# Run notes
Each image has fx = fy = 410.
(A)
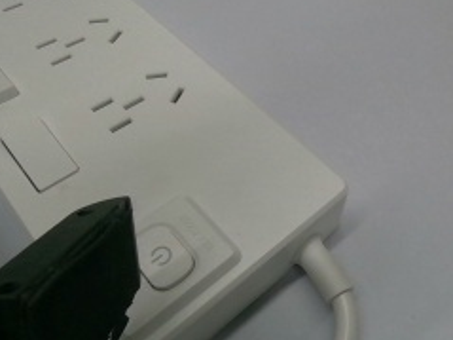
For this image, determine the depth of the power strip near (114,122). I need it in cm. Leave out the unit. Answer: 15.1
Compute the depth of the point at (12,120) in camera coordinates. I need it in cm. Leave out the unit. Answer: 15.4
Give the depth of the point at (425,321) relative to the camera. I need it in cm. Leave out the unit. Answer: 12.7
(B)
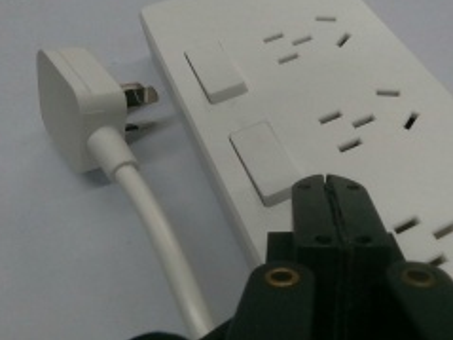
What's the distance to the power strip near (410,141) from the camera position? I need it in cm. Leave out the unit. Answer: 12.6
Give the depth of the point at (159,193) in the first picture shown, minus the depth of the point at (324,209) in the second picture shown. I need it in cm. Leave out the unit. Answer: 4.8
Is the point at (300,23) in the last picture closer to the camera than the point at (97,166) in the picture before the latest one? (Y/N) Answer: N.
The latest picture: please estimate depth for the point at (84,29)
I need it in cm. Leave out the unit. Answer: 21.3
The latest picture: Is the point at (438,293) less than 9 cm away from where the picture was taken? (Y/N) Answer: Y.
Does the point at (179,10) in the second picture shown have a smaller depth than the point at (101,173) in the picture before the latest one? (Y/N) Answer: N.
